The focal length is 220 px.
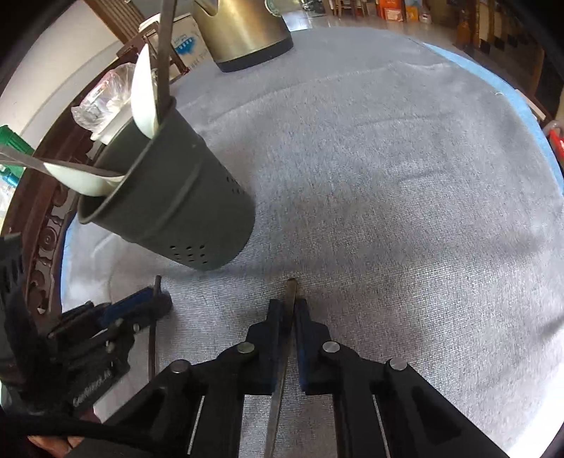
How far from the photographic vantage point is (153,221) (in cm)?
8.6

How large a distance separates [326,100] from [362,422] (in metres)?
0.24

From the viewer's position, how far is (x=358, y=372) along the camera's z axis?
0.210 feet

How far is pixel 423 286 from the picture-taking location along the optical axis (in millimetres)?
108

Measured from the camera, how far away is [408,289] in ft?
0.36

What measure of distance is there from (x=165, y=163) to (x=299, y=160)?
112 mm

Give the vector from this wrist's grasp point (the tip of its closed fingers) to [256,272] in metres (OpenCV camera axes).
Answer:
(-0.020, -0.021, 0.013)

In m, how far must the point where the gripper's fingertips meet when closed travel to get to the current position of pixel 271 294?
0.01

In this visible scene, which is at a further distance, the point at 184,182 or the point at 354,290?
the point at 354,290

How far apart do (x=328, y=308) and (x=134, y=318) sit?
0.422 ft

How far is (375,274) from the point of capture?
0.392 ft

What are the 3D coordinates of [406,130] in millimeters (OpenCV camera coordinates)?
(104, -100, 143)

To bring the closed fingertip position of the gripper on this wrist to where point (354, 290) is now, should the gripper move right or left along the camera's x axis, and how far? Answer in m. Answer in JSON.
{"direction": "right", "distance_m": 0.039}

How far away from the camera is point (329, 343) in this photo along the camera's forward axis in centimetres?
8.1

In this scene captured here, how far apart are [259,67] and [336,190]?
289 mm

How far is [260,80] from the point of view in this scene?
23.5 centimetres

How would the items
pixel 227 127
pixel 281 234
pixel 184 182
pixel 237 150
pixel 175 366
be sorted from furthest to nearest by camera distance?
1. pixel 227 127
2. pixel 237 150
3. pixel 281 234
4. pixel 184 182
5. pixel 175 366

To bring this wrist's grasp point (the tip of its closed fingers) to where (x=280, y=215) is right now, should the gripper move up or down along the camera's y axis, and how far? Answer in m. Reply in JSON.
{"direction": "up", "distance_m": 0.060}

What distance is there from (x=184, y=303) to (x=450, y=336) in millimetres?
185

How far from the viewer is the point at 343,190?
143 mm

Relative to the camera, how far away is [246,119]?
20.5 centimetres

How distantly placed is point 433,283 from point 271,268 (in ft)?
0.34

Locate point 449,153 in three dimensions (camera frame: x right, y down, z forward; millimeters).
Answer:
(133, -77, 125)

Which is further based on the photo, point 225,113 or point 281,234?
point 225,113

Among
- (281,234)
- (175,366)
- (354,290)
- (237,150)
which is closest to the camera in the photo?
(175,366)

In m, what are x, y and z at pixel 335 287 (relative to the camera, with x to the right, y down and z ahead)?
(0.030, 0.023, 0.124)

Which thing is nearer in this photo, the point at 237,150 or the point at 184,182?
the point at 184,182
